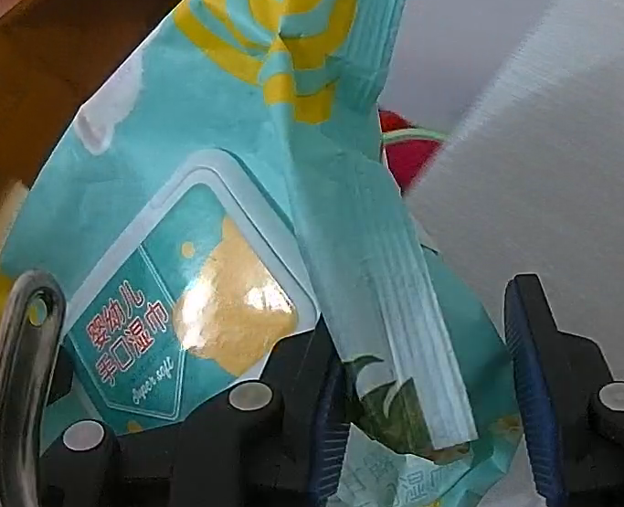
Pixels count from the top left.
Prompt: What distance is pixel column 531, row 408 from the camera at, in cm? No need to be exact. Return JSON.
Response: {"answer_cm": 8}

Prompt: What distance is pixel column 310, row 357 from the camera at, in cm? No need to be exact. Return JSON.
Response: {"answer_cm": 9}

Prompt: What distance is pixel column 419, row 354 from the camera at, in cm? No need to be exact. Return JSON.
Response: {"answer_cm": 9}

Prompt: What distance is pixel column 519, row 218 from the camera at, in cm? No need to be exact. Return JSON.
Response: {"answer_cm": 25}

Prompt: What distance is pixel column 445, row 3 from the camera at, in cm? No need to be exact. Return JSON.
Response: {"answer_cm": 52}

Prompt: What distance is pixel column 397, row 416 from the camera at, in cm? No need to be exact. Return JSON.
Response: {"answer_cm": 9}

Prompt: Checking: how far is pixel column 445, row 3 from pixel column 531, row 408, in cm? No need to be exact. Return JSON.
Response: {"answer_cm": 53}

